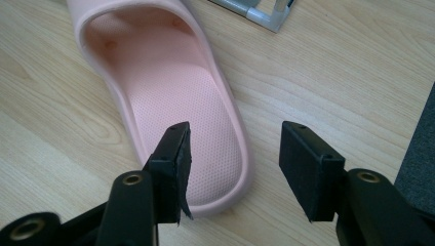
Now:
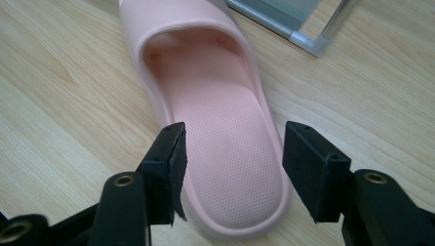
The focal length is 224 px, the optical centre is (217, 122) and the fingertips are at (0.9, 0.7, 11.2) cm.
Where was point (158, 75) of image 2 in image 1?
[112, 62]
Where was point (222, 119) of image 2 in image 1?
[179, 101]
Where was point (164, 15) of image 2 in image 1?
out of view
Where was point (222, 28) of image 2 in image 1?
[162, 5]
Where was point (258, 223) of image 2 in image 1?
[222, 197]
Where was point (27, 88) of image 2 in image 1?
out of view
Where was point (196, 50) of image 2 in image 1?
[150, 35]
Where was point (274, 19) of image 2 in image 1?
out of view
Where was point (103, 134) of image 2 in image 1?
[65, 128]
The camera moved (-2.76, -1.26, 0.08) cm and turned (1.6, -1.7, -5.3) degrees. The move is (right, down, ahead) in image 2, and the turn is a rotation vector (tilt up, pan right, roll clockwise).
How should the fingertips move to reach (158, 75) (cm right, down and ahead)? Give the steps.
In image 1: (112, 62)
Lens distortion: small
Corrected for the turn = (112, 62) rotated by (-1.6, 1.7, 5.3) degrees = (126, 60)
Disparity in x = 126 - 158 = -32 px
Pixels from centre = 126 - 217 = -91 px
Depth = (focal length × move right - pixels from centre × move ahead) / disparity = (224 × (-2.76) - (-91) × 0.08) / (-32) = (-618.24 - (-7.28)) / (-32) = -610.96 / (-32) = 19.1 cm
Right of the camera = (x - centre x) × depth / focal length = (158 - 217) × 19.1 / 224 = -5.0 cm
Down from the camera = (y - centre y) × depth / focal length = (75 - 122) × 19.1 / 224 = -4.0 cm
Offset = (right, down, depth) - fingertips = (-5.0, -4.0, 19.1) - (0.9, 0.7, 11.2) = (-5.9, -4.7, 7.9) cm
Between the fingers? no
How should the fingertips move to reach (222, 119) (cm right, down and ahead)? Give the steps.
In image 1: (179, 101)
Lens distortion: small
Corrected for the turn = (179, 101) rotated by (-1.6, 1.7, 5.3) degrees = (188, 104)
Disparity in x = 188 - 222 = -34 px
Pixels from centre = 188 - 217 = -29 px
Depth = (focal length × move right - pixels from centre × move ahead) / disparity = (224 × (-2.76) - (-29) × 0.08) / (-34) = (-618.24 - (-2.32)) / (-34) = -615.92 / (-34) = 18.1 cm
Right of the camera = (x - centre x) × depth / focal length = (222 - 217) × 18.1 / 224 = 0.4 cm
Down from the camera = (y - centre y) × depth / focal length = (119 - 122) × 18.1 / 224 = -0.2 cm
Offset = (right, down, depth) - fingertips = (0.4, -0.2, 18.1) - (0.9, 0.7, 11.2) = (-0.5, -0.9, 6.9) cm
Between the fingers? no
